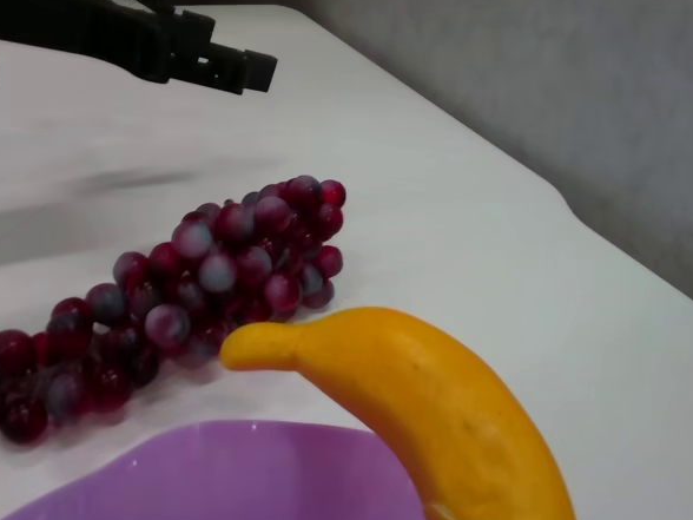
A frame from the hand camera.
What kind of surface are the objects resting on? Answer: A smooth white tabletop
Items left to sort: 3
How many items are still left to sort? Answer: 3 items
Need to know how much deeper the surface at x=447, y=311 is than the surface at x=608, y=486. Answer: 82 mm
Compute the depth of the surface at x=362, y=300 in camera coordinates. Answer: 426 mm
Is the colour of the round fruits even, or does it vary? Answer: It varies, with glossy dark red patches and duller, greyish-purple ones.
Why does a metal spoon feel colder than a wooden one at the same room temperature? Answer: Metal conducts heat away from your hand faster than wood does.
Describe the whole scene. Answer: A bunch of dark red grapes lies on a white surface, with a yellow-orange banana in front of it. Part of a purple object shows at the bottom edge, and a black mechanical part reaches in at the top left. A plain grey area fills the upper right.
